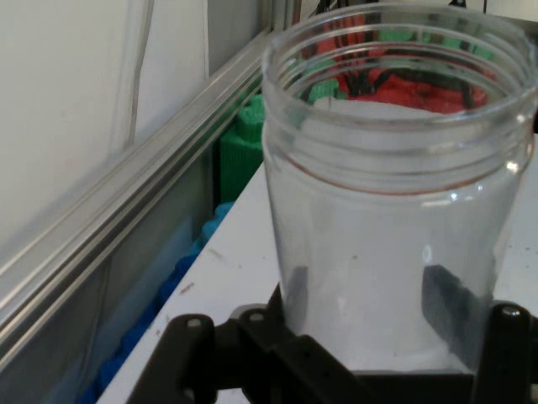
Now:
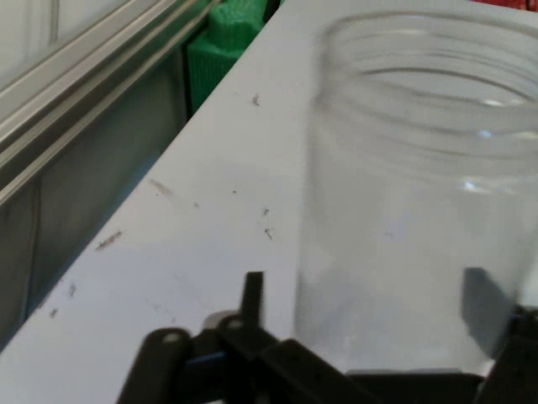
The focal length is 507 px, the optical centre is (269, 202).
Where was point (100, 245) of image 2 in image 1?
[181, 291]
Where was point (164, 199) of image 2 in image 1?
[218, 262]
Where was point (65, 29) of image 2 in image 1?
[138, 135]
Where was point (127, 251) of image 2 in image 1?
[198, 295]
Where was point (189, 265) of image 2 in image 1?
[237, 305]
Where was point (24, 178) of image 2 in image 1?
[115, 243]
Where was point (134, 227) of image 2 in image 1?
[201, 280]
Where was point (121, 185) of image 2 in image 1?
[162, 244]
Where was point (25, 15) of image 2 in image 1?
[113, 126]
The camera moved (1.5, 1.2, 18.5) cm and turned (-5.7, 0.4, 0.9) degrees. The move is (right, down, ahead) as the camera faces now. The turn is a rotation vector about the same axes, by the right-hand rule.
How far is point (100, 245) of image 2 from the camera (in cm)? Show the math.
Match in image 1: (181, 291)
Lens distortion: small
With the camera's turn undone = (181, 291) rotated by (5.7, -0.4, -0.9) degrees = (179, 241)
Disparity in x = 179 − 100 = 79 px
Pixels from centre = 179 − 269 = -90 px
Depth = (focal length × move right − pixels from centre × move ahead) ÷ disparity = (507 × 1.5 − (-90) × 18.5) ÷ 79 = (760.5 − (-1665)) ÷ 79 = 2425.5 ÷ 79 = 30.7 cm
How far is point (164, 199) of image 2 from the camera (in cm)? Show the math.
Match in image 1: (218, 262)
Lens distortion: small
With the camera's turn undone = (218, 262) rotated by (5.7, -0.4, -0.9) degrees = (215, 212)
Disparity in x = 215 − 164 = 51 px
Pixels from centre = 215 − 269 = -54 px
Depth = (focal length × move right − pixels from centre × move ahead) ÷ disparity = (507 × 1.5 − (-54) × 18.5) ÷ 51 = (760.5 − (-999)) ÷ 51 = 1759.5 ÷ 51 = 34.5 cm
